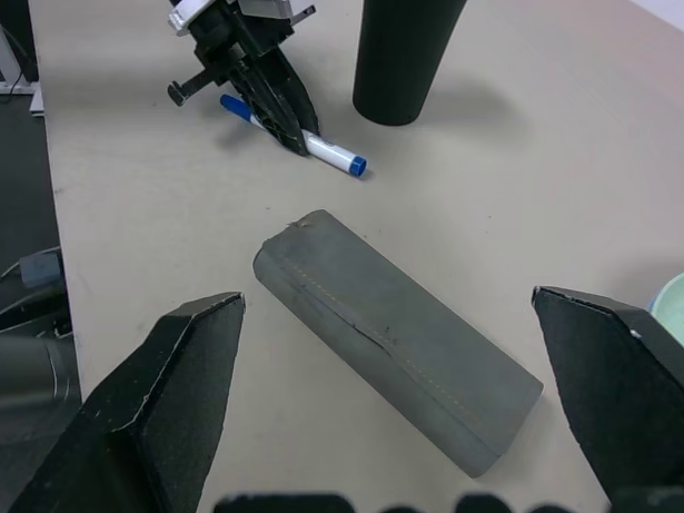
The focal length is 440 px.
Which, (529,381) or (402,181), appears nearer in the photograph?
(529,381)

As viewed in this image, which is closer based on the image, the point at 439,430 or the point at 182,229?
the point at 439,430

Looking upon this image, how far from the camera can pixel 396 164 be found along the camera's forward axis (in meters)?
0.32

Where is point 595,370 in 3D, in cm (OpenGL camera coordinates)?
(4.6, -2.1, -7.9)

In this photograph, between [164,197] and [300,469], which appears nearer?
[300,469]

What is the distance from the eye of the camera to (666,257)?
299 mm

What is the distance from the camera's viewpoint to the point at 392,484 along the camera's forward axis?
0.634 feet

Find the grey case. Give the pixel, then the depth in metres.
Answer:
(393, 342), 0.211 metres

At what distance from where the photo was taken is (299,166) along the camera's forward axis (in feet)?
1.01

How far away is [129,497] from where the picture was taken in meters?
0.06

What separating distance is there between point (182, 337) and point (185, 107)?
0.30 m

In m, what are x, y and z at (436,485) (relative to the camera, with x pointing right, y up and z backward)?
(0.043, -0.104, -0.196)

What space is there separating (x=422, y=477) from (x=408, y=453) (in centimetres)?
1.2

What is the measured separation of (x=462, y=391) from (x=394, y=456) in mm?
44

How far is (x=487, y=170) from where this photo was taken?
0.33 m

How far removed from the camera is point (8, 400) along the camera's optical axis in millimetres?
368

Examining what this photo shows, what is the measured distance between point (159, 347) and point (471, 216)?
261mm

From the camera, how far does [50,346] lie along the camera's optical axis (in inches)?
15.99
